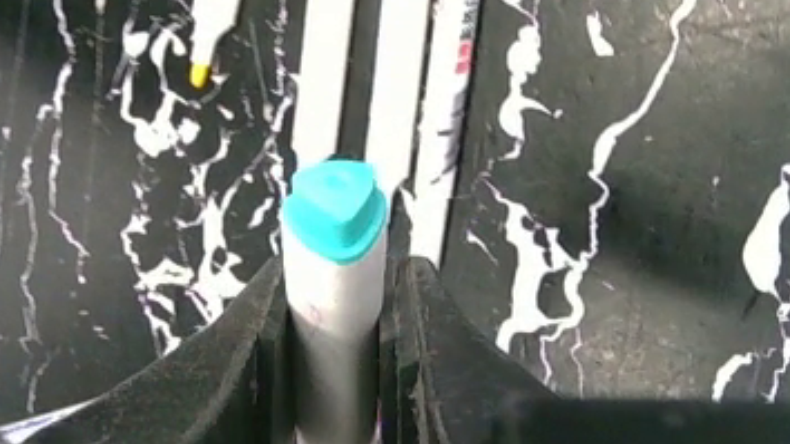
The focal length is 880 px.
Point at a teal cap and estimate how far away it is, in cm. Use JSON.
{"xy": [333, 208], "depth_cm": 10.8}
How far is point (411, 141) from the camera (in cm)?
23.8
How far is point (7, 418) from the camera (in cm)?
32.1
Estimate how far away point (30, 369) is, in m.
0.313
